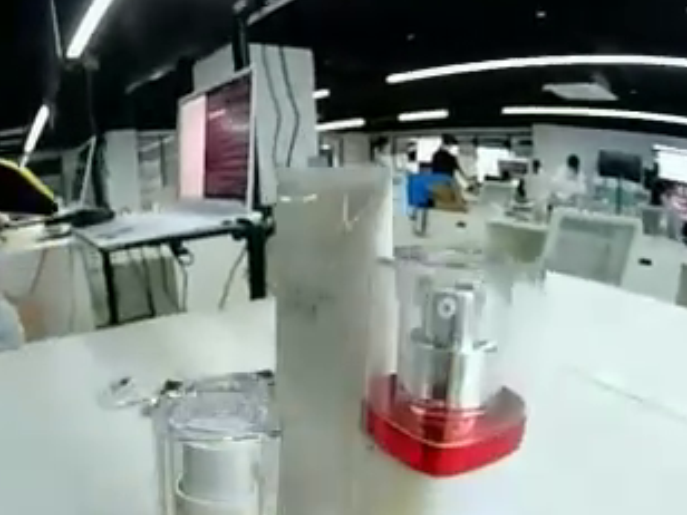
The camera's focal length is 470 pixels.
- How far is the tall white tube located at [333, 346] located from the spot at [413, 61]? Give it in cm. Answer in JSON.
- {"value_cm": 562.1}
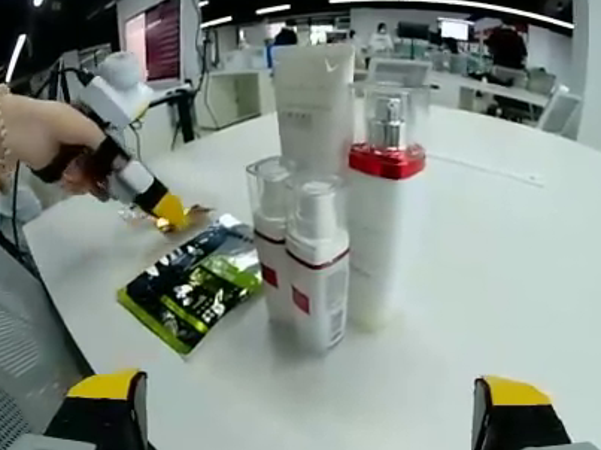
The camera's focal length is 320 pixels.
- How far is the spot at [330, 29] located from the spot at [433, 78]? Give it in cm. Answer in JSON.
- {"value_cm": 344.2}
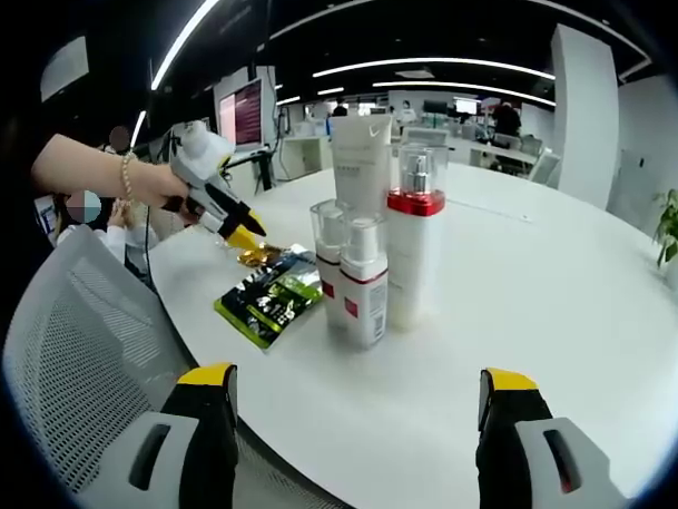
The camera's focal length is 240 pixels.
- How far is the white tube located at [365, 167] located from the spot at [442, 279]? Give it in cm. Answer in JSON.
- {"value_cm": 18.3}
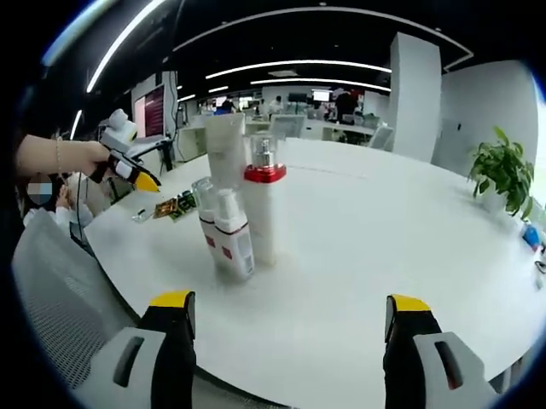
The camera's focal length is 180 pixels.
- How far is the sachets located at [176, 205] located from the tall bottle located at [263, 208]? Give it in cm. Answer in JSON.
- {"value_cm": 30.0}
